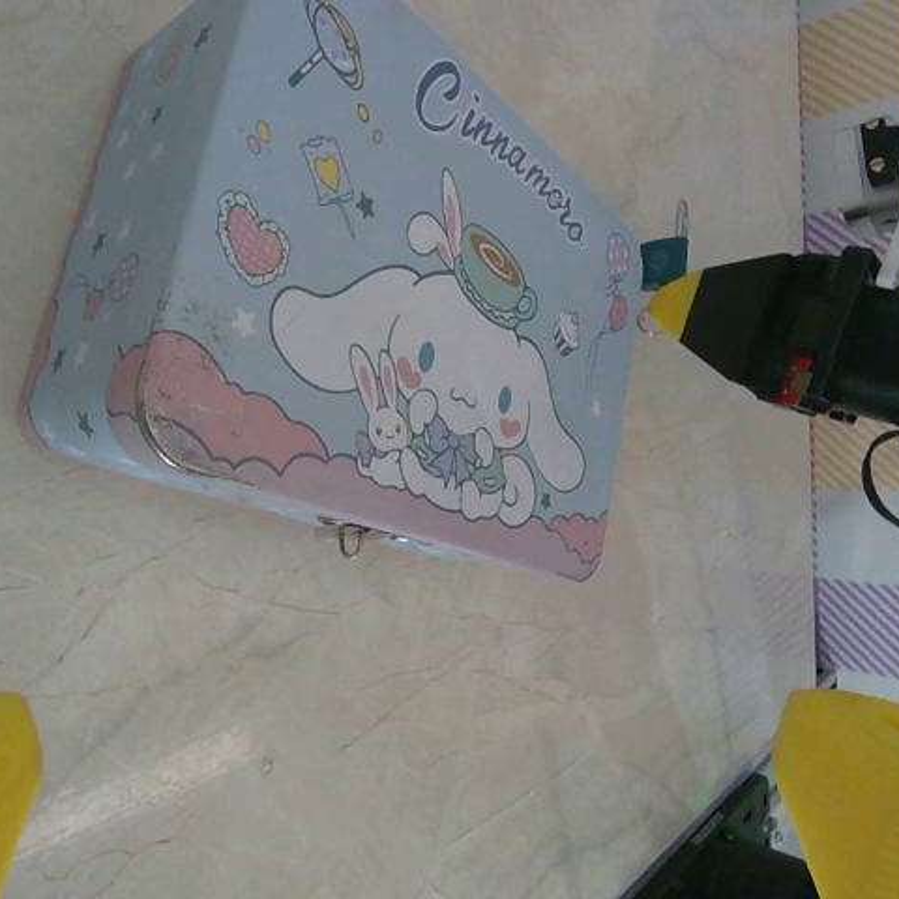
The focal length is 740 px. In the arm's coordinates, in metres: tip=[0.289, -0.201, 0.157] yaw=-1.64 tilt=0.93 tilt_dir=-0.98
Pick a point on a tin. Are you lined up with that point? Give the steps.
Tin: pixel (354, 244)
Where the gripper would land if lowered straight down: (12, 613)
Offset right in the image ≈ 0.046 m
Offset up in the image ≈ 0.088 m
Image right, in the arm's axes = (cos(yaw), sin(yaw)) = (cos(-1.64), sin(-1.64)) = (-0.069, -0.998)
Image up, in the arm's axes = (-sin(yaw), cos(yaw)) = (0.998, -0.069)
Move = offset right * image right + offset up * image up = 0.046 * (-0.069, -0.998) + 0.088 * (0.998, -0.069) = (0.085, -0.052) m
Target = tip + move = (0.289, -0.201) + (0.085, -0.052) = (0.374, -0.253) m
Length of the move = sqrt(0.085^2 + (-0.052)^2) = 0.100 m
Lined up (within 0.02 m)? 0.100 >= 0.02, so no
